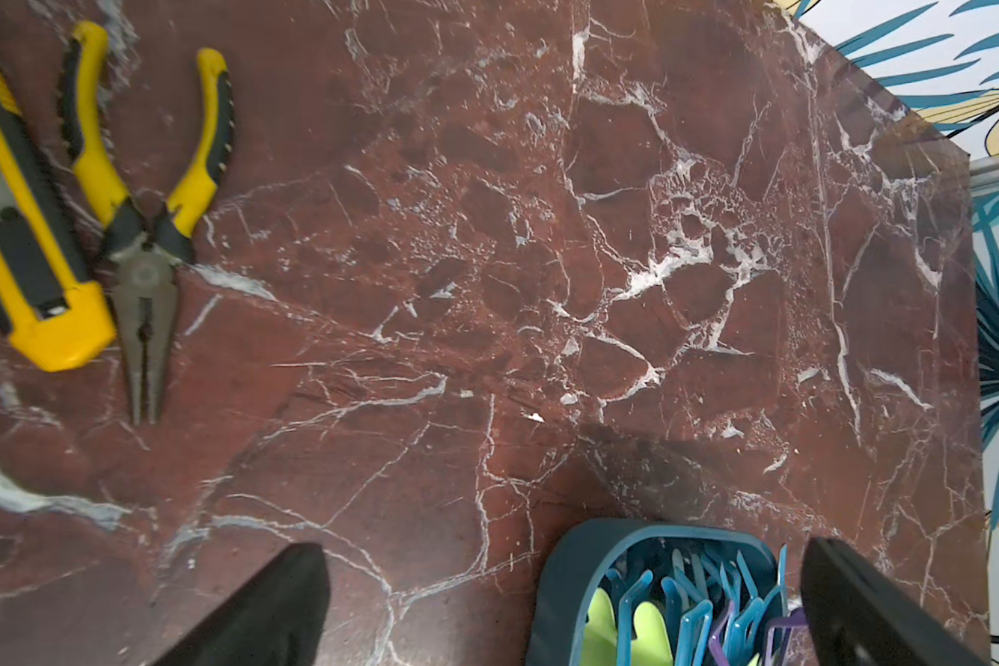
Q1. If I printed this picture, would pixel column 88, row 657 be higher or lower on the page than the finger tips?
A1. lower

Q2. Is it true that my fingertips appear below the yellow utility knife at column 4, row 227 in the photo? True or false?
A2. true

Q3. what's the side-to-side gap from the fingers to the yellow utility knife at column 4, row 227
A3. left by 215 mm

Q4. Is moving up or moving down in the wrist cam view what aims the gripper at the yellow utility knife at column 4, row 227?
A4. up

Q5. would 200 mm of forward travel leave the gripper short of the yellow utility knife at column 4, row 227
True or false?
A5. false

